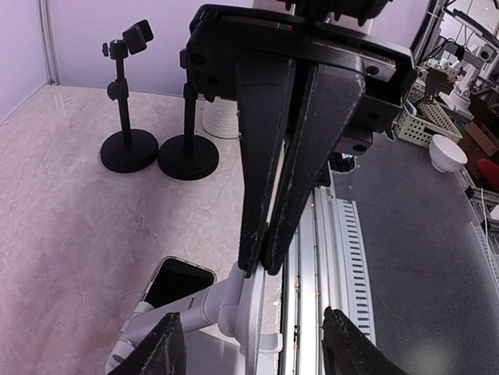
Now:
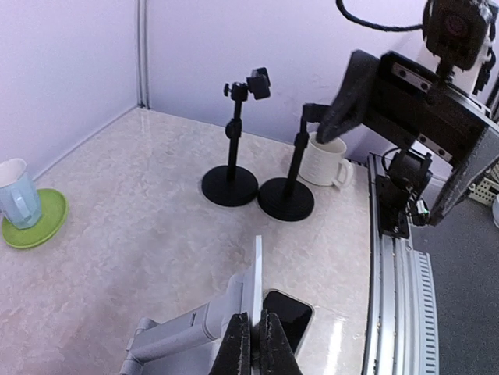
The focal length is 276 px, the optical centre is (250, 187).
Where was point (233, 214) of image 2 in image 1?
[132, 180]
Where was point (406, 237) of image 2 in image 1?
[327, 184]
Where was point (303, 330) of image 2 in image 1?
hidden
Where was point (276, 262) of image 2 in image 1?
[175, 227]
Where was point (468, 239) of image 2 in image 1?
[402, 183]
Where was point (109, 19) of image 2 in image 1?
[7, 0]
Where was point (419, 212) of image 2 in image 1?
[343, 157]
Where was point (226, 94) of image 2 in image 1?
[106, 55]
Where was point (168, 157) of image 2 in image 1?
[71, 131]
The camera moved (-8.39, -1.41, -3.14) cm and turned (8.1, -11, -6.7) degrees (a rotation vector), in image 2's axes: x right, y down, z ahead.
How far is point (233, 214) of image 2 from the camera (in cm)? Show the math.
In image 1: (132, 180)
Lens distortion: too large to triangulate
Depth by eye ≈ 49.8 cm
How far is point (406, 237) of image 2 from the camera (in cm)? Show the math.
In image 1: (327, 184)
Lens distortion: too large to triangulate
Depth by eye ≈ 48.6 cm
